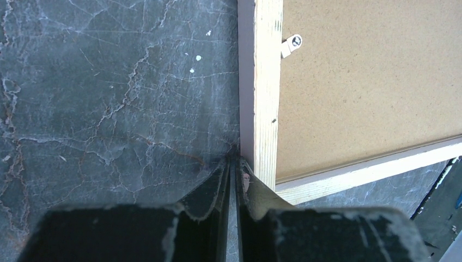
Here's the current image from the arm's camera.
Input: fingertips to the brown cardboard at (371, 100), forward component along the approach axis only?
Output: The brown cardboard at (371, 100) is 1.8 inches ahead.
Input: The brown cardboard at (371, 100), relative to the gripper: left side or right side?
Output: Right, judging by the image.
